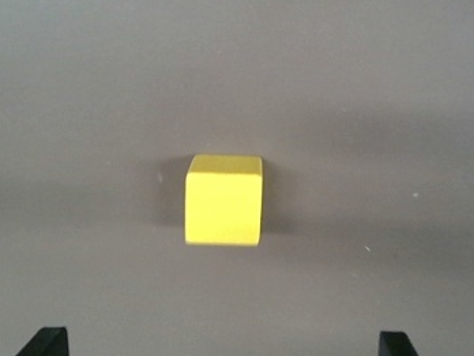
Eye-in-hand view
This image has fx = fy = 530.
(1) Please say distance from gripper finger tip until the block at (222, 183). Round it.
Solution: 0.18 m
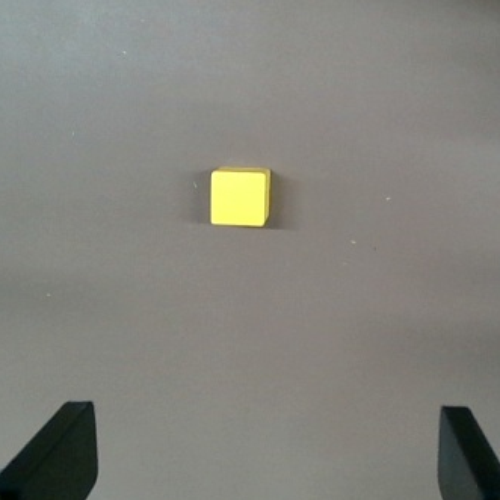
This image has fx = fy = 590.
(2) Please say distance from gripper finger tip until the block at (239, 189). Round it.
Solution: 0.38 m
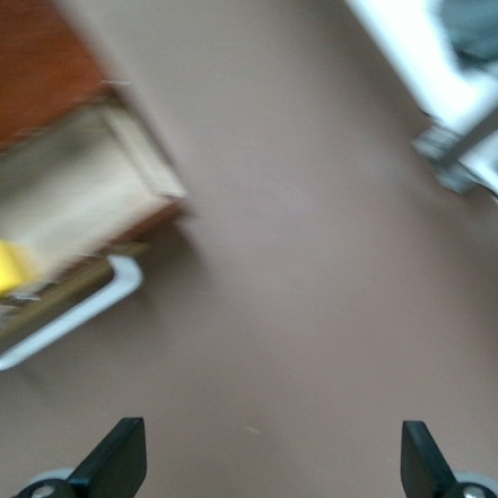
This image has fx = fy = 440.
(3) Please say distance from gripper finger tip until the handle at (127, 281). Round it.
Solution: 0.32 m
